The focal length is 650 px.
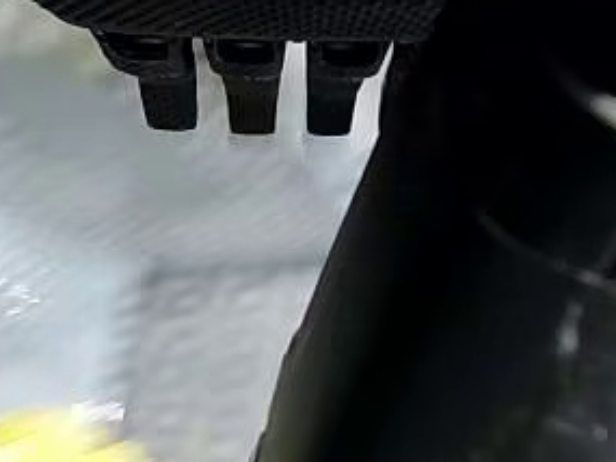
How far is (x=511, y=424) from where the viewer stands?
0.208 feet

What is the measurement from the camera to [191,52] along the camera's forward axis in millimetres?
142

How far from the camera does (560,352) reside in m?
0.058

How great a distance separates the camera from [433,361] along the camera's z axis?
63 millimetres

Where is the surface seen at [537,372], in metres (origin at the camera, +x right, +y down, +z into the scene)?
(0.021, 0.013, 0.060)

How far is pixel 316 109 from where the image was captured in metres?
0.159

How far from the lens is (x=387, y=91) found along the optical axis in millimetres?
112

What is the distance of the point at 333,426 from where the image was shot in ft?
0.242

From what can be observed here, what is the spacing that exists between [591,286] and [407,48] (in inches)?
2.07

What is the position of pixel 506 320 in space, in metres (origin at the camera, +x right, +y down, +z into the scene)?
(0.017, 0.008, 0.058)

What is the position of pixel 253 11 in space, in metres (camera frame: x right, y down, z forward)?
(-0.006, -0.026, 0.078)

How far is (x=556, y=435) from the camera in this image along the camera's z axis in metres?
0.063

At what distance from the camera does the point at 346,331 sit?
0.070 m
